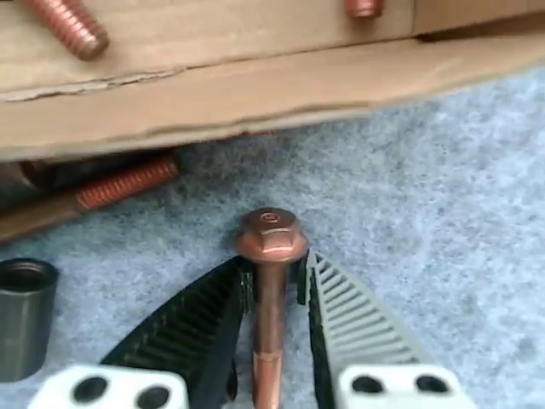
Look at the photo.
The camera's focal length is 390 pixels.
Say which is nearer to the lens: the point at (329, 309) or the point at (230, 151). The point at (329, 309)
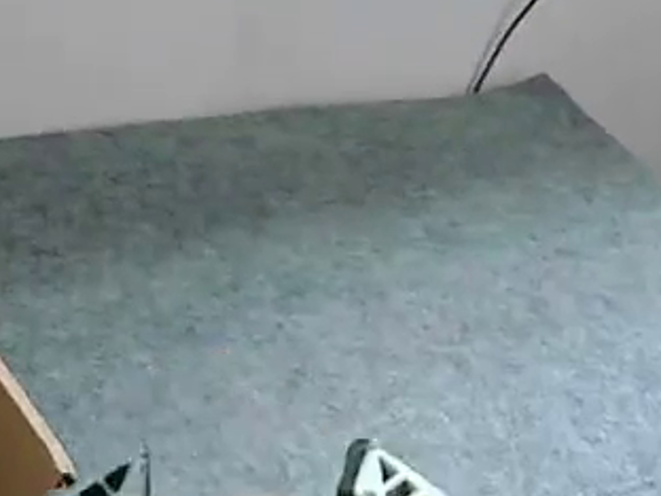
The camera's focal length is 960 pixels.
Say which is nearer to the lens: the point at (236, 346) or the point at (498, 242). The point at (236, 346)
